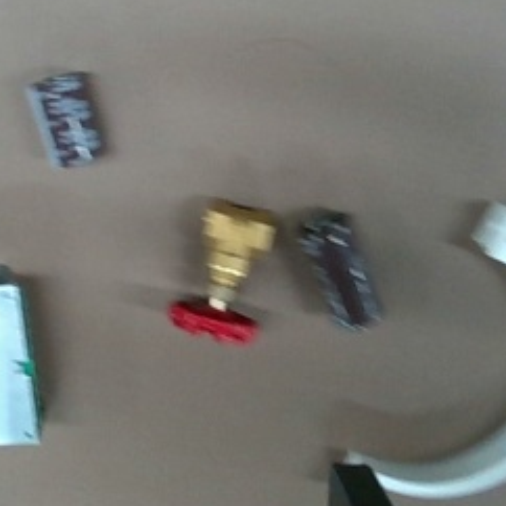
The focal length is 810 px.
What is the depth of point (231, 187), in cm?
45.9
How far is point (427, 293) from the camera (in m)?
0.472
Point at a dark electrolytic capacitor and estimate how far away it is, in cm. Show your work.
Location: (327, 235)
Endpoints: (318, 212), (360, 328)
Size in the image = √((360 − 318)² + (328 − 212)²) = 123 px
Actual size ≈ 7.0 cm
Distance from the camera = focal length × actual size ÷ size in the image = 810 × 7.0 ÷ 123 = 46.1 cm
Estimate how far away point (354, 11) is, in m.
0.429
